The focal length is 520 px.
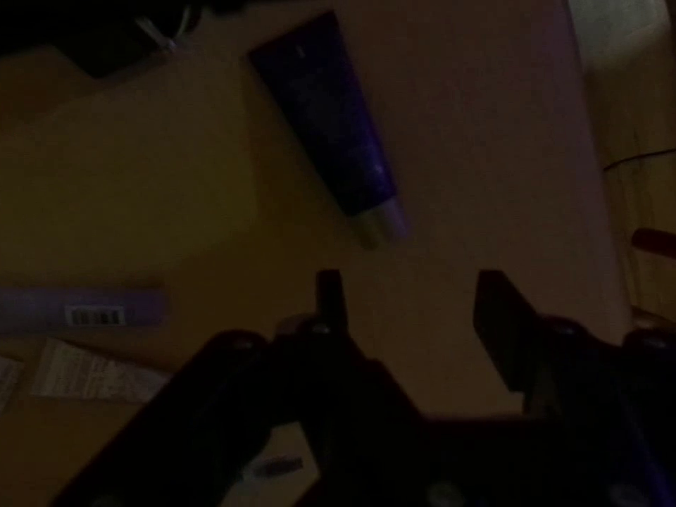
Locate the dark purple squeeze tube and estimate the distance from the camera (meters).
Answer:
(324,119), 0.253 meters

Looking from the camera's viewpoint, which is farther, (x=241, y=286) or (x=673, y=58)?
(x=673, y=58)

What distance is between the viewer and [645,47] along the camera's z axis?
4.268ft

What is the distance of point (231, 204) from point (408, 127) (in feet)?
0.347

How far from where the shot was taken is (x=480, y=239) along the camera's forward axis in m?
0.316

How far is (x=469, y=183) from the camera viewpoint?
304 millimetres

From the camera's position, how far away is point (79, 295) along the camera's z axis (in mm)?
259

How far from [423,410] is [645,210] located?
1.338 metres

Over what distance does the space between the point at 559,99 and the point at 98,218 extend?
0.263 meters

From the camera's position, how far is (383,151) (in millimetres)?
286

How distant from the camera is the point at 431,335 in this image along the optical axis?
0.326 m

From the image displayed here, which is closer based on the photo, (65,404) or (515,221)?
(65,404)

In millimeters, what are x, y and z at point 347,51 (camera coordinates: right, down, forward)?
(5, -102, 262)

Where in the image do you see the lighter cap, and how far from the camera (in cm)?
[382, 223], 27.5 cm

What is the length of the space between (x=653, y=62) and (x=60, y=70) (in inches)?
57.89

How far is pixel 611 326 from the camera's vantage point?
36.0 centimetres

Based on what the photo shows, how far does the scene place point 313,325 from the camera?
12.6 centimetres

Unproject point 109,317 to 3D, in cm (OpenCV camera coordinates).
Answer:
(-11.6, 3.3, 25.7)

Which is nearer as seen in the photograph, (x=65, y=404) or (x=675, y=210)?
(x=65, y=404)
